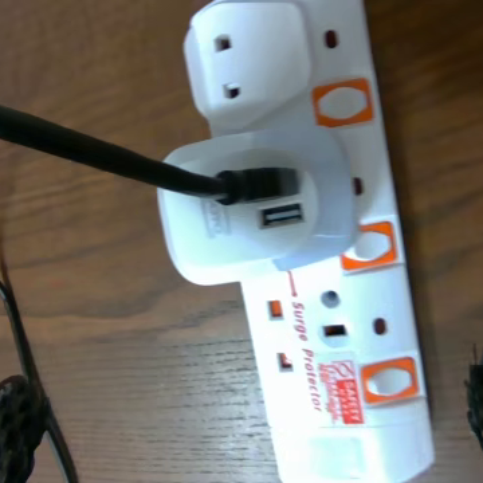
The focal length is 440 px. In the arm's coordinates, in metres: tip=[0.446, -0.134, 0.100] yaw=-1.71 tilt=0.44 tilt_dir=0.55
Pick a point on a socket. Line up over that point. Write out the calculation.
Socket: pixel (330, 334)
Spot straight below the gripper: (300, 308)
Error right in the picture ≈ 0.013 m
Error up in the picture ≈ -0.010 m
Picture right, in the arm's axes = (cos(yaw), sin(yaw)) = (cos(-1.71), sin(-1.71)) = (-0.139, -0.990)
Picture up, in the arm's axes = (-sin(yaw), cos(yaw)) = (0.990, -0.139)
Move = error right * picture right + error up * picture up = 0.013 * (-0.139, -0.990) + (-0.010) * (0.990, -0.139) = (-0.012, -0.011) m
New position = tip + move = (0.446, -0.134) + (-0.012, -0.011) = (0.434, -0.145) m
Length of the move = sqrt((-0.012)^2 + (-0.011)^2) = 0.016 m
Already lined up (within 0.02 m)? 0.016 < 0.02, so yes
